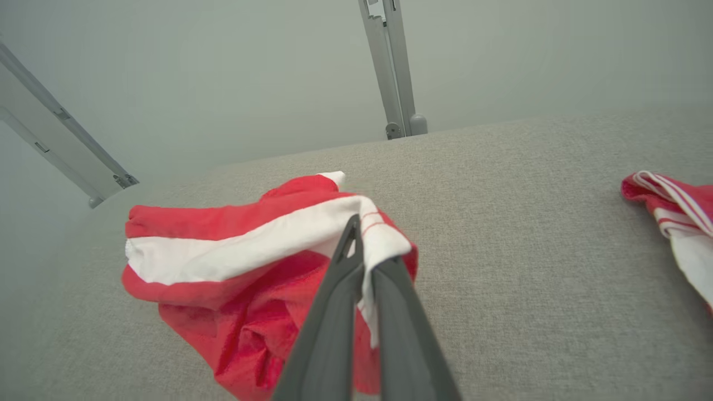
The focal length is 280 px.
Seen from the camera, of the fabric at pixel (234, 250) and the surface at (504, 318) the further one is the surface at (504, 318).
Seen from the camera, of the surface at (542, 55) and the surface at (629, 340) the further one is the surface at (542, 55).
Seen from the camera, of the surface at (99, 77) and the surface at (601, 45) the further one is the surface at (99, 77).
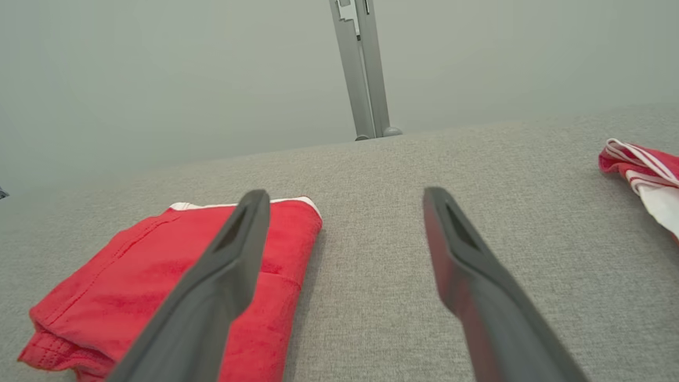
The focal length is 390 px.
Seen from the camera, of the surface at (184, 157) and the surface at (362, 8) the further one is the surface at (184, 157).
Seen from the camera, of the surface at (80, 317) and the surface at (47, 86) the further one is the surface at (47, 86).
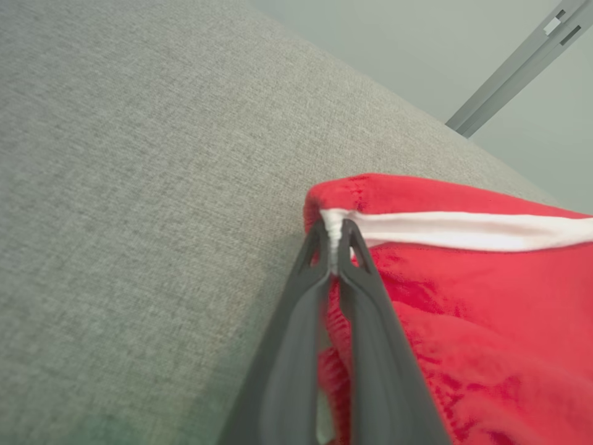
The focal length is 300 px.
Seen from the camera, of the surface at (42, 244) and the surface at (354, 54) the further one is the surface at (354, 54).
